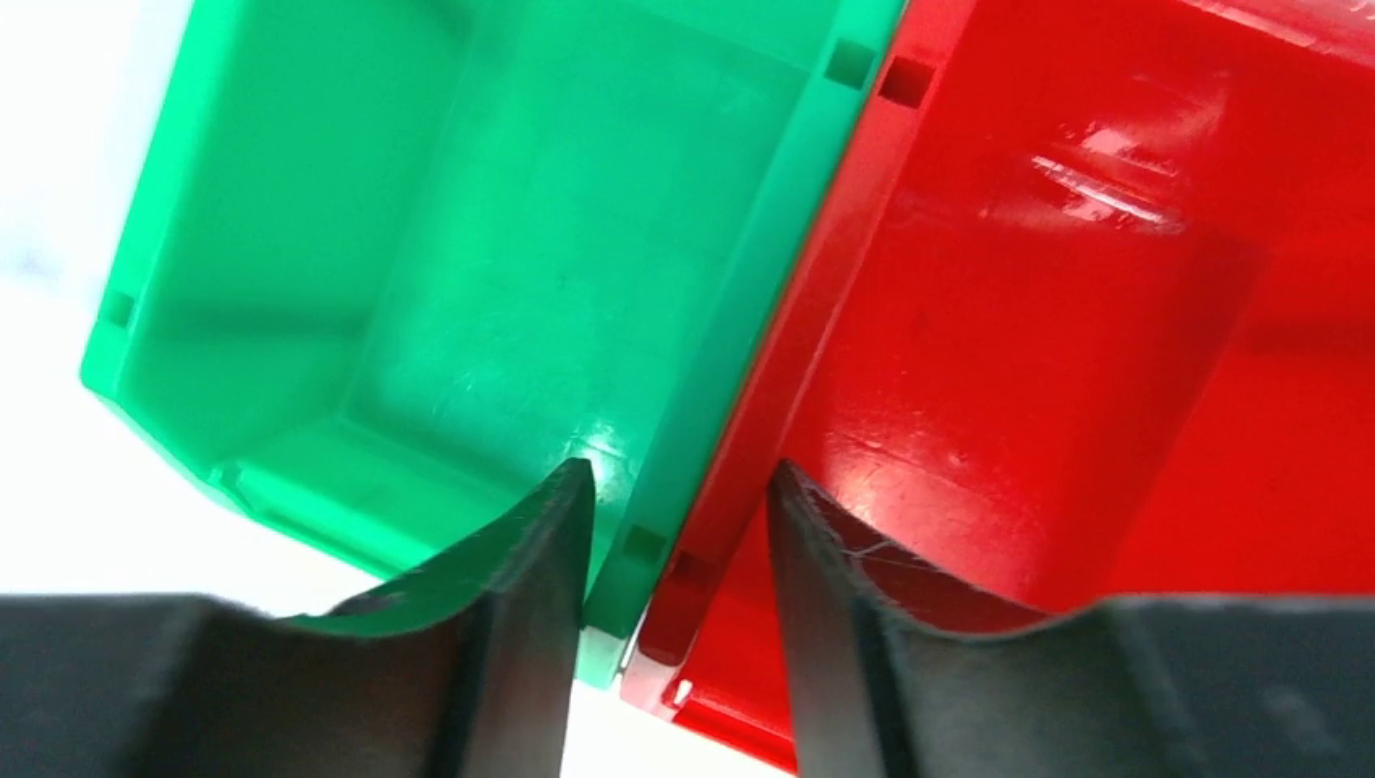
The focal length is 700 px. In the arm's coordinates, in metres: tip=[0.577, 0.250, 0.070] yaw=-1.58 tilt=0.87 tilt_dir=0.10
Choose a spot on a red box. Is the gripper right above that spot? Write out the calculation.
Red box: at (1062, 380)
Going straight down, the gripper lands at: (676, 470)
Offset right in the image ≈ 0.099 m
Offset up in the image ≈ 0.019 m
Image right, in the arm's axes = (cos(yaw), sin(yaw)) = (cos(-1.58), sin(-1.58)) = (-0.009, -1.000)
Image up, in the arm's axes = (-sin(yaw), cos(yaw)) = (1.000, -0.009)
Move = offset right · image right + offset up · image up = 0.099 · (-0.009, -1.000) + 0.019 · (1.000, -0.009) = (0.018, -0.099) m
Goal = tip + move = (0.577, 0.250) + (0.018, -0.099) = (0.595, 0.151) m
Length of the move = √(0.018² + (-0.099)²) = 0.101 m
Lined up (within 0.02 m)? 0.101 ≥ 0.02, so no
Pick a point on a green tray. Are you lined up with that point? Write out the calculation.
Green tray: at (479, 195)
Going straight down, the gripper lands at: (676, 470)
Offset right in the image ≈ -0.063 m
Offset up in the image ≈ 0.071 m
Image right, in the arm's axes = (cos(yaw), sin(yaw)) = (cos(-1.58), sin(-1.58)) = (-0.009, -1.000)
Image up, in the arm's axes = (-sin(yaw), cos(yaw)) = (1.000, -0.009)
Move = offset right · image right + offset up · image up = -0.063 · (-0.009, -1.000) + 0.071 · (1.000, -0.009) = (0.072, 0.062) m
Goal = tip + move = (0.577, 0.250) + (0.072, 0.062) = (0.649, 0.312) m
Length of the move = √(0.072² + 0.062²) = 0.095 m
Lined up (within 0.02 m)? 0.095 ≥ 0.02, so no
